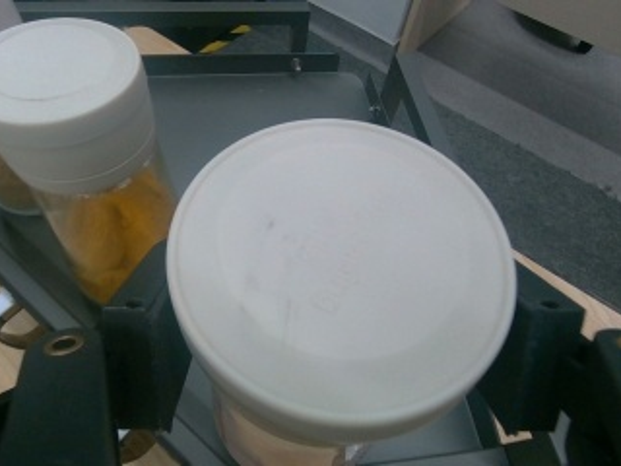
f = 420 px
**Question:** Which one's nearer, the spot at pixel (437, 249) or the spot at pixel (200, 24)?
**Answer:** the spot at pixel (437, 249)

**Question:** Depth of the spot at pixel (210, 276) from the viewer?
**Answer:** 6.1 centimetres

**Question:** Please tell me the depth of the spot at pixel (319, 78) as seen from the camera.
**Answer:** 31.6 centimetres

